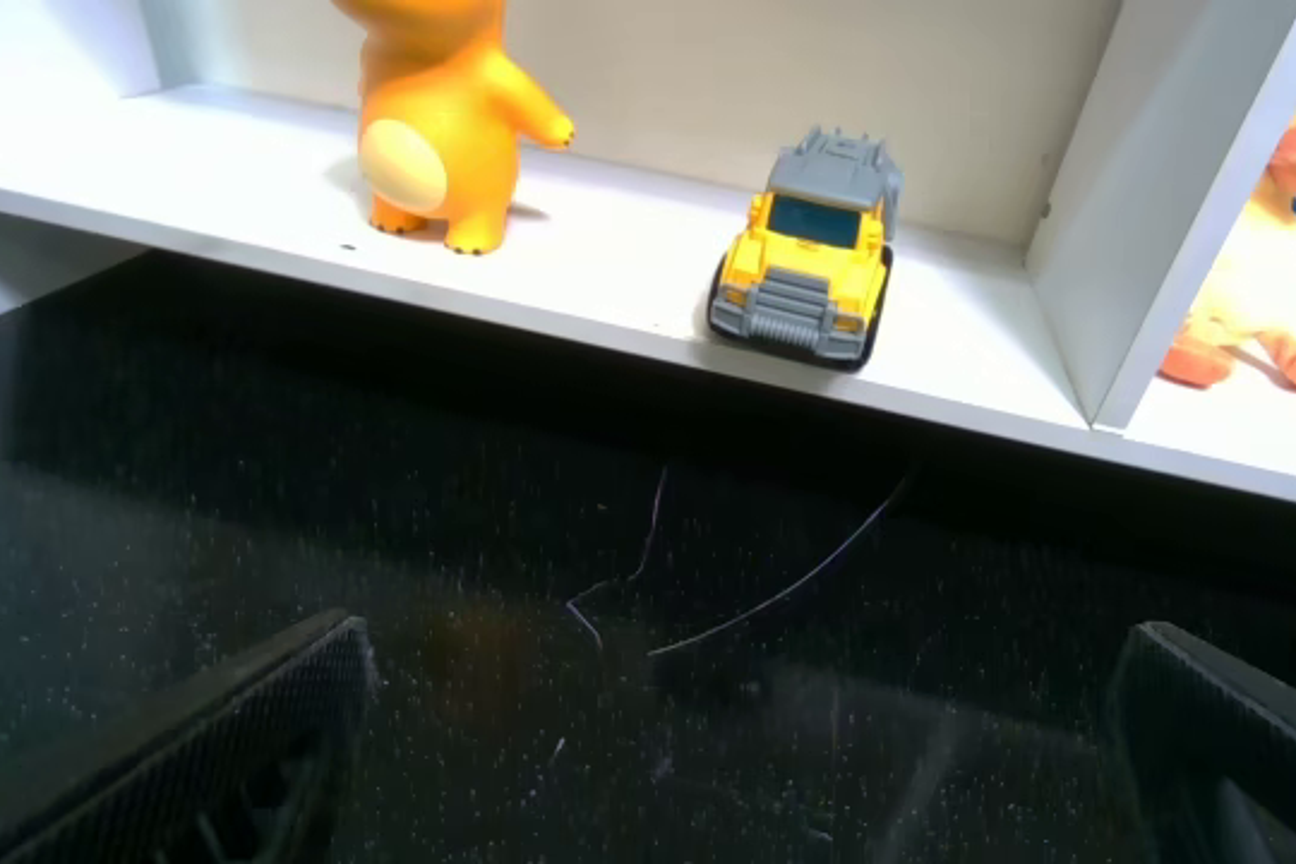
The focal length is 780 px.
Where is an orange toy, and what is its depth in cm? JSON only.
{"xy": [438, 130], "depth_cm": 30.4}
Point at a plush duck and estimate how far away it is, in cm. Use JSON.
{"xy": [1290, 250], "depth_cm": 33.0}
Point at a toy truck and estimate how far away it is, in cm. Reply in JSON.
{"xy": [810, 241], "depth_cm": 27.1}
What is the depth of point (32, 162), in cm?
36.2
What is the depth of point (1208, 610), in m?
0.362
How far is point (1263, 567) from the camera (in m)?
0.394
